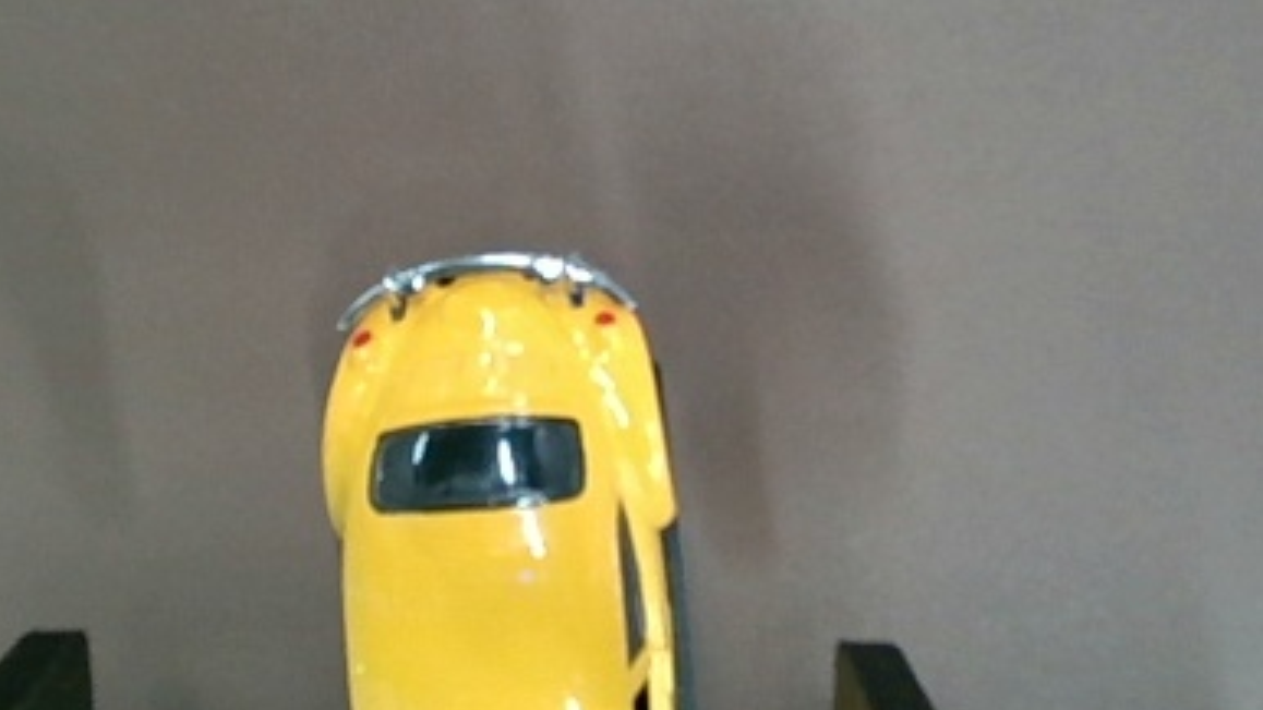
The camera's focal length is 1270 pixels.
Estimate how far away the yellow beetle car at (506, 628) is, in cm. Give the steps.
Real span ~ 4.1 cm
Edges: (347, 644), (679, 611)
Span in the image = sqrt((679 - 347)**2 + (644 - 611)**2) = 334 px
Depth = focal length * real span / span in the image = 1270 * 4.1 / 334 = 15.6 cm
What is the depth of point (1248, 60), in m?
0.171
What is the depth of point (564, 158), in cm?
17.9
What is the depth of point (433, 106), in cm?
18.0
